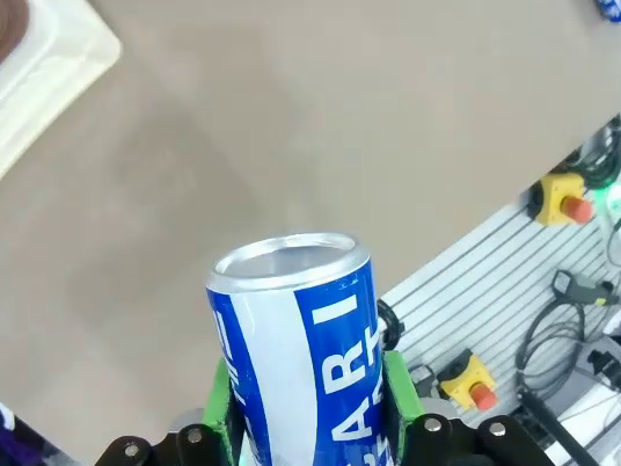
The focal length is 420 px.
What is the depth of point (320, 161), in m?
0.39
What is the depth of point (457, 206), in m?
0.43
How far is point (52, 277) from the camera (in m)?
0.39
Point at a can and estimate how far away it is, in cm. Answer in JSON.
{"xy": [299, 318], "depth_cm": 10.4}
